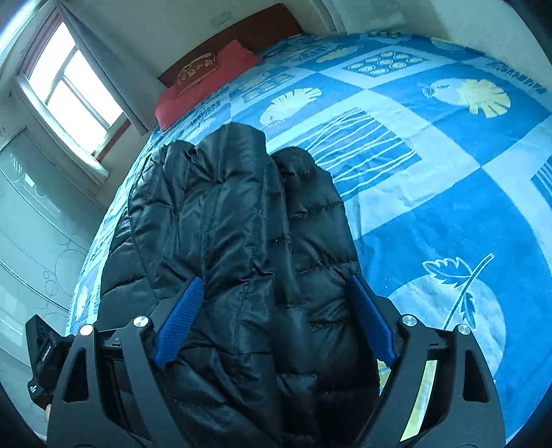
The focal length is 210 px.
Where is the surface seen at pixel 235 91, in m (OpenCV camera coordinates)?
(-0.160, -0.519, 0.717)

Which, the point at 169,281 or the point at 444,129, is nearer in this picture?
the point at 169,281

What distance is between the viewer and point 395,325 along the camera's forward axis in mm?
66

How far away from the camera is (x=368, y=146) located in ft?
0.664

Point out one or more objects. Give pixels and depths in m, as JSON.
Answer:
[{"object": "black jacket", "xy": [242, 224], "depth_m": 0.122}]

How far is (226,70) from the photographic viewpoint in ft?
3.426

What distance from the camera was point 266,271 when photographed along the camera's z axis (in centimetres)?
11.2

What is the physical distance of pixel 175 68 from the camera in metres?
1.223

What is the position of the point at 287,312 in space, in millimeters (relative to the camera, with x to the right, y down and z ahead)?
(6, 46, 102)

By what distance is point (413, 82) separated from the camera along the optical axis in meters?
0.225

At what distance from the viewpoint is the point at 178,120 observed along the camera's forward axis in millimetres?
1077

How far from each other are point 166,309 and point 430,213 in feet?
0.590

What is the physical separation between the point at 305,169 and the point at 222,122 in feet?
1.446

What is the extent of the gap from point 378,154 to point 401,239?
0.318ft

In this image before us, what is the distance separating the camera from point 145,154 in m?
1.083

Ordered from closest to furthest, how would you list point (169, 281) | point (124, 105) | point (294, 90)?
point (169, 281) < point (294, 90) < point (124, 105)

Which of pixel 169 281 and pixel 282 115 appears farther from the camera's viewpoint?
pixel 282 115

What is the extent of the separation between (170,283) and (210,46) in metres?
1.789
